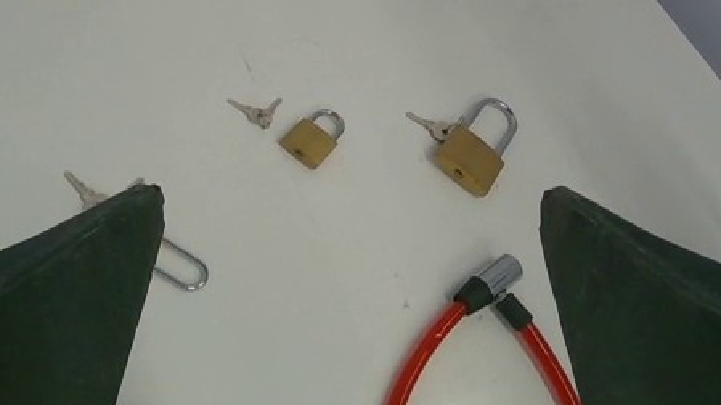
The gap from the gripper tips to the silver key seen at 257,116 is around 0.385 m.
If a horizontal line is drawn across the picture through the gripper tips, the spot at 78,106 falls above it.
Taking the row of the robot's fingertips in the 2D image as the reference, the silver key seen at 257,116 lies above it.
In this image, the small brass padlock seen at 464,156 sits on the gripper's right.
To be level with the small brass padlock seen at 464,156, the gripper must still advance 0.246 m.
